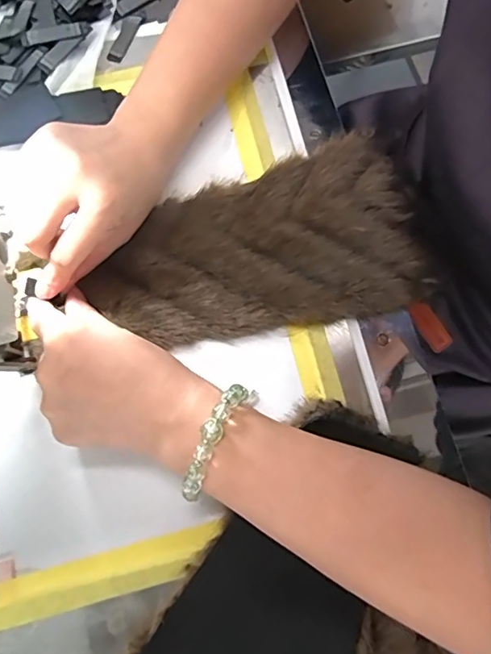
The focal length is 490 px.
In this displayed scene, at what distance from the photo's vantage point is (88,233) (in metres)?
0.278

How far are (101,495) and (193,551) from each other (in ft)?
0.213

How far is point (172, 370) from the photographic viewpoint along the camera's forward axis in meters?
0.281

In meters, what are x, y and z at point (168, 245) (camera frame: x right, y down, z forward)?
(-0.052, -0.056, 0.328)

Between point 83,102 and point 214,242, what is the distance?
15.6 centimetres

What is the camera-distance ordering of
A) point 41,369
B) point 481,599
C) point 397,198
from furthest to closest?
point 397,198, point 41,369, point 481,599

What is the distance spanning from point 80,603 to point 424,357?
0.342 metres

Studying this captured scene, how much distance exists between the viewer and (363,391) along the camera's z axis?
316mm

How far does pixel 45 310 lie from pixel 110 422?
3.79 inches

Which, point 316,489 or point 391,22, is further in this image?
point 391,22

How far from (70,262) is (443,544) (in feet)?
0.797

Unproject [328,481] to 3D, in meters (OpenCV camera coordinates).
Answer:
(0.042, 0.076, 0.254)

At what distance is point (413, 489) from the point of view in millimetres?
250

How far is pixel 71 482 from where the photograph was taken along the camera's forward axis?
1.033ft

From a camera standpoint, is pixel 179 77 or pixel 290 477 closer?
pixel 290 477

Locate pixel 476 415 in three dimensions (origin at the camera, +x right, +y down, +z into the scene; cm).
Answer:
(23.3, 8.7, 49.8)

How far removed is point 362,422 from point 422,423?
0.235m

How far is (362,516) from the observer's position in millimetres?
244

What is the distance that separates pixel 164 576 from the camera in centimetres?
29.7

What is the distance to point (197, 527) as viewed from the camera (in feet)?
0.984

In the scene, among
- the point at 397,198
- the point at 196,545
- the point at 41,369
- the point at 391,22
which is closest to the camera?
the point at 41,369

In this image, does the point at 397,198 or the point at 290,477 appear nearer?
the point at 290,477

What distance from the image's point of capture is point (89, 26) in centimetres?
37.0
